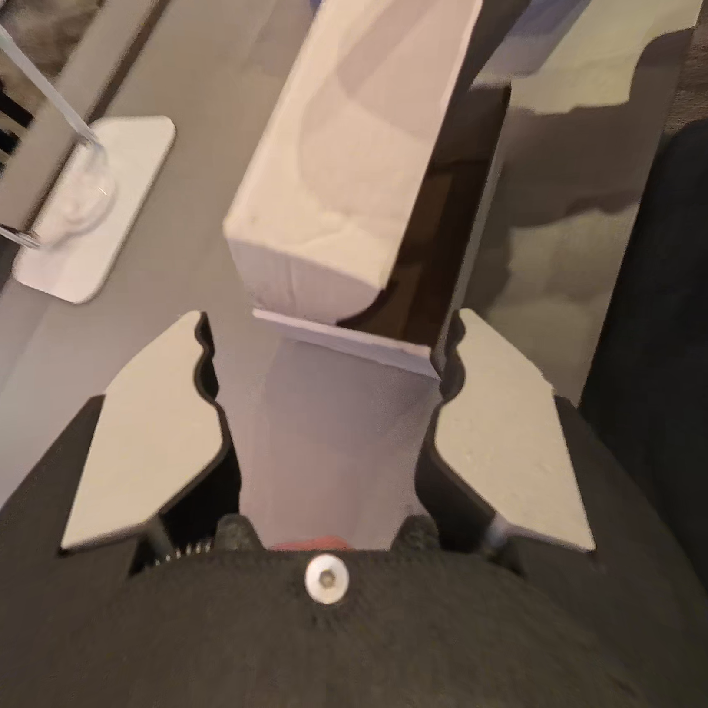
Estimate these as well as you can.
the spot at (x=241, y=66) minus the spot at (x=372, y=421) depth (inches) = 5.2
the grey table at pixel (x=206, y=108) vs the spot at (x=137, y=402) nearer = spot at (x=137, y=402)
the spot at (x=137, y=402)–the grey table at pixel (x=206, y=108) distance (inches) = 15.8
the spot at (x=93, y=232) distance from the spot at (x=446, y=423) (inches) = 17.1
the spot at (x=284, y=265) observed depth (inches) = 4.3
